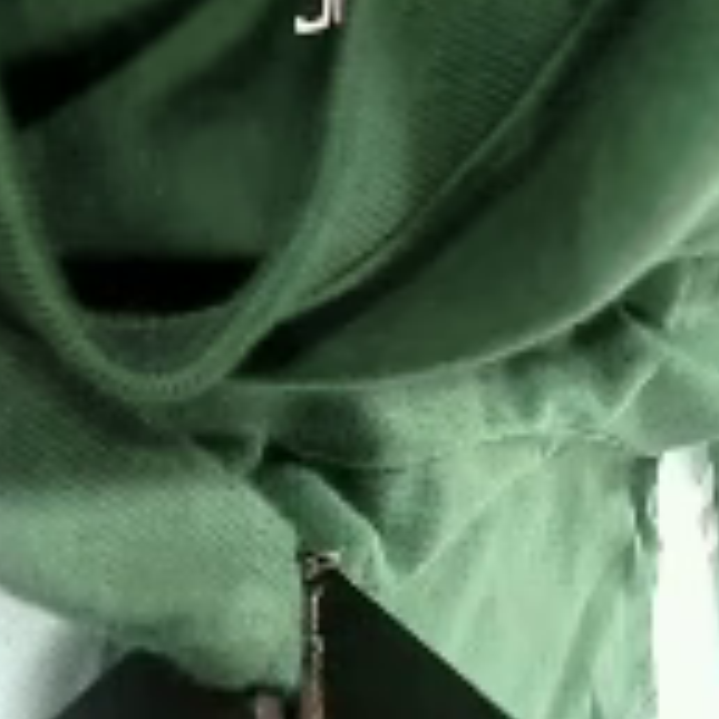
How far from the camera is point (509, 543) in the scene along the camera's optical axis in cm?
27.2

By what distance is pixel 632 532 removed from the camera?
30.7 cm

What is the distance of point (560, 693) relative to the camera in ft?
0.989

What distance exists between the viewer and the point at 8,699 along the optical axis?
0.585 feet

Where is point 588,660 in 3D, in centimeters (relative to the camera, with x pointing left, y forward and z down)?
(-5.2, 30.4, 6.8)

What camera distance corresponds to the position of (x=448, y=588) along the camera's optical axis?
259 millimetres

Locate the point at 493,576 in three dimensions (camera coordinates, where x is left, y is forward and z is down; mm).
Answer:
(-27, 270, 44)

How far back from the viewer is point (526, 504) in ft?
0.895

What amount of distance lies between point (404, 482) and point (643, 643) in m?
0.126

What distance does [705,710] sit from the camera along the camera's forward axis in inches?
15.40

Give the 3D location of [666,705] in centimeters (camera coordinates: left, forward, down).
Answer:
(-8.3, 36.6, 9.4)

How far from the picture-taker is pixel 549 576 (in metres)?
0.286

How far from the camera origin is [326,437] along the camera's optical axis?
20.6 centimetres
